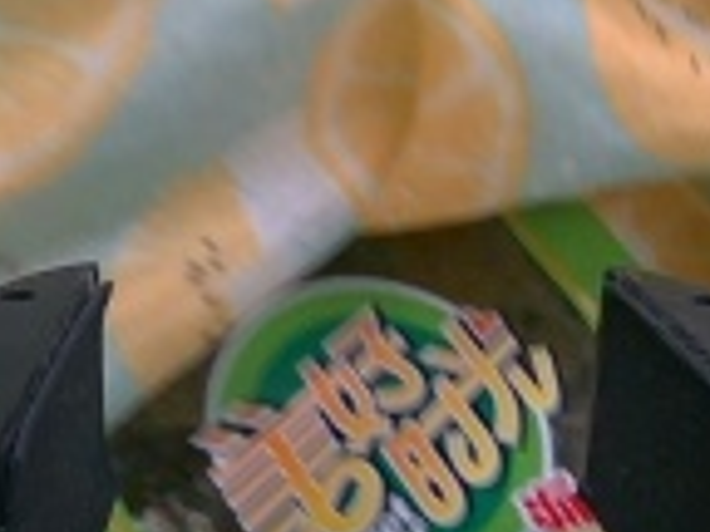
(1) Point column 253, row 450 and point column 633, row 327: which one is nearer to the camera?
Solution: point column 633, row 327
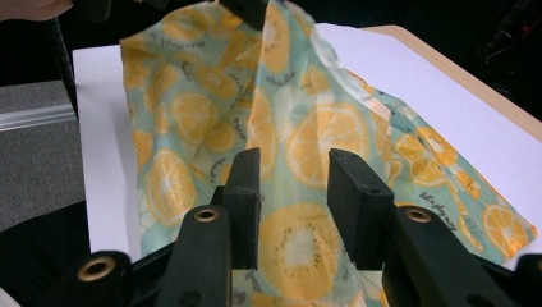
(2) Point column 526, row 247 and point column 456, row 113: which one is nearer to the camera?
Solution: point column 526, row 247
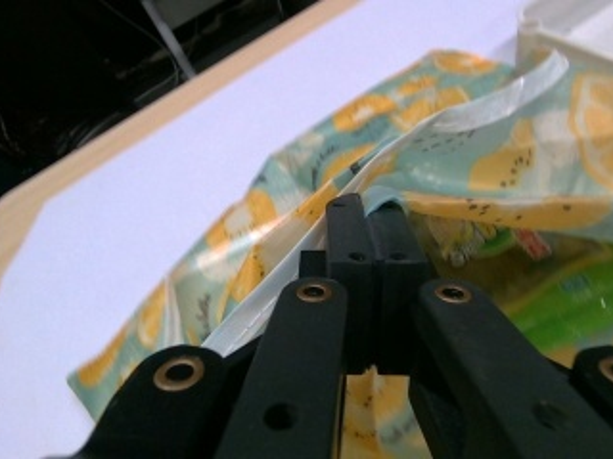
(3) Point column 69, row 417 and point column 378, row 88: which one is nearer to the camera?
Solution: point column 69, row 417
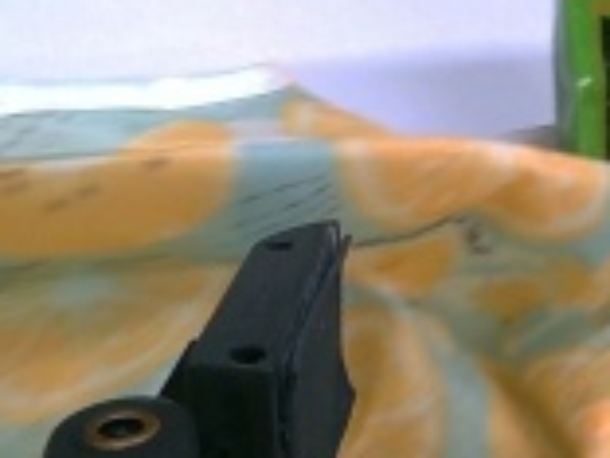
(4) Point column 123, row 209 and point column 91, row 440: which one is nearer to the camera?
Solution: point column 91, row 440
